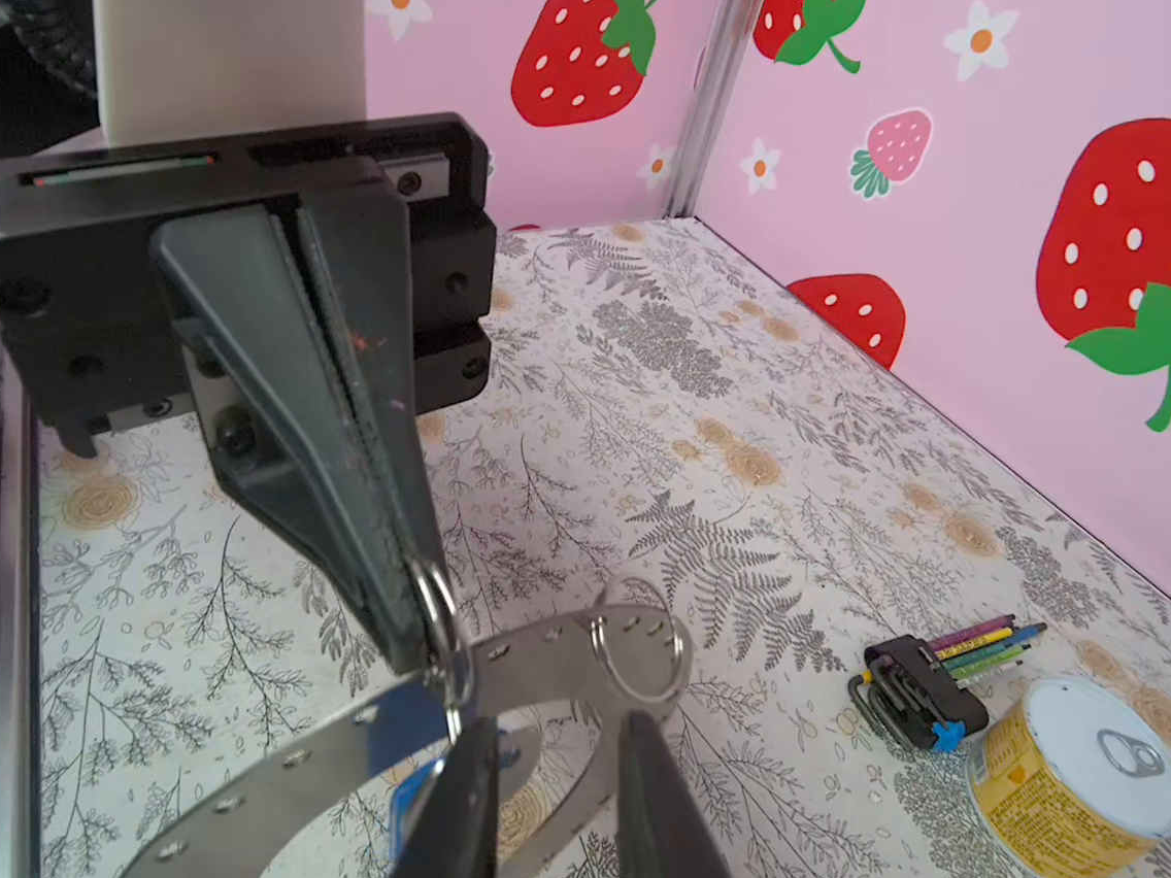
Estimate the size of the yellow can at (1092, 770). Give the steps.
True span ≈ 9.5 cm
Edge pixels: (1009, 851), (1144, 721)
Apparent span = √((1144 − 1009)² + (851 − 721)²) = 187 px
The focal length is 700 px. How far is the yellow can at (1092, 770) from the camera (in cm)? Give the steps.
Depth = focal length × true span ÷ apparent span = 700 × 9.5 ÷ 187 = 35.6 cm
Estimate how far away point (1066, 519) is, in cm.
57.9
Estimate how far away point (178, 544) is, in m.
0.40
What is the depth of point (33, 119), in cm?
19.5
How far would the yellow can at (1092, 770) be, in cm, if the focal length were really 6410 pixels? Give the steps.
Depth = focal length × true span ÷ apparent span = 6410 × 9.5 ÷ 187 = 325.6 cm
